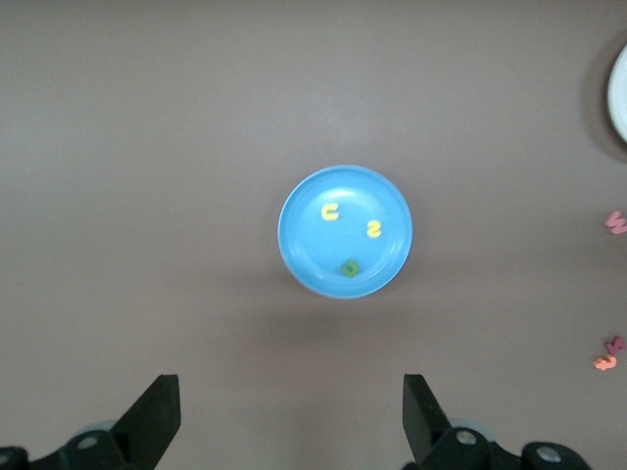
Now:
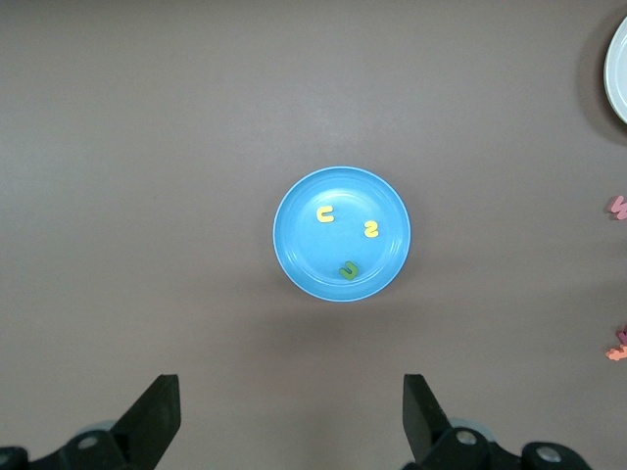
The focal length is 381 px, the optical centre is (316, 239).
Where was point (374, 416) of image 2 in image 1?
[366, 412]
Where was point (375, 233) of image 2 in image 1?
[378, 233]
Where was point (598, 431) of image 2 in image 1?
[581, 437]
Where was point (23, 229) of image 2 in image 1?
[30, 210]
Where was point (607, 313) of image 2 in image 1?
[598, 324]
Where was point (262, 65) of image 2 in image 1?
[277, 62]
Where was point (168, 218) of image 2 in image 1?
[176, 207]
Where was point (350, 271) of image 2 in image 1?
[351, 269]
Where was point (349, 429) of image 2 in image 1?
[341, 423]
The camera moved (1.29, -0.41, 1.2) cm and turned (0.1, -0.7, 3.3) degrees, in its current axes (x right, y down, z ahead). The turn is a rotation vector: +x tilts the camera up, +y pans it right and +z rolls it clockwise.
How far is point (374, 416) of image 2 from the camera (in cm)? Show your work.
In image 1: (366, 412)
Lens distortion: small
With the camera's turn undone = (366, 412) rotated by (-0.1, 0.7, -3.3) degrees = (381, 410)
Parallax in x = 381 − 374 = 7 px, too small to triangulate
Depth by eye ≈ 61.1 cm
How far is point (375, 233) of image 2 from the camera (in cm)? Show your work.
In image 1: (378, 233)
Lens distortion: small
With the camera's turn undone = (378, 233) rotated by (-0.1, 0.7, -3.3) degrees = (382, 230)
Parallax in x = 382 − 375 = 7 px, too small to triangulate
Depth by eye ≈ 55.8 cm
